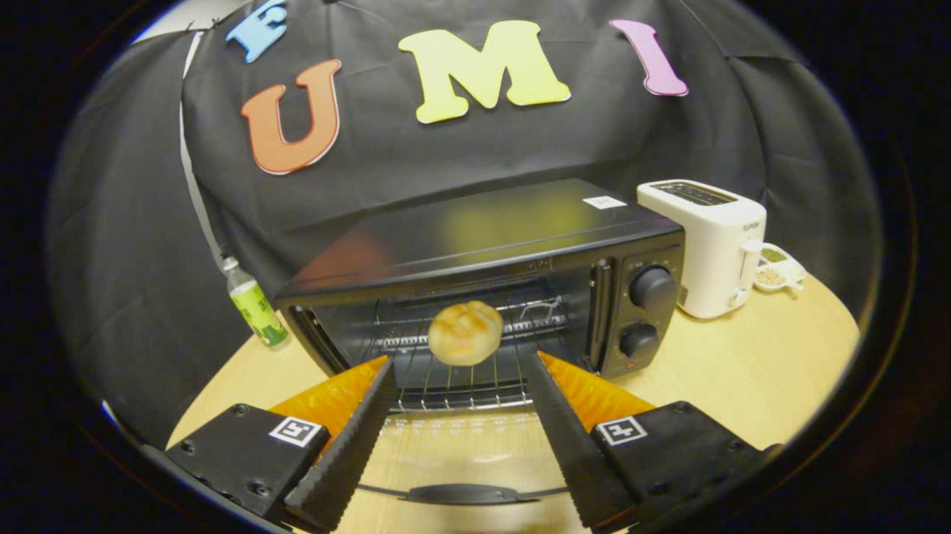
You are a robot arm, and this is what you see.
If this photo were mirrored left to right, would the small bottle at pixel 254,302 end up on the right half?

yes

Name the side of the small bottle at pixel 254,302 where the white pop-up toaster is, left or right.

right

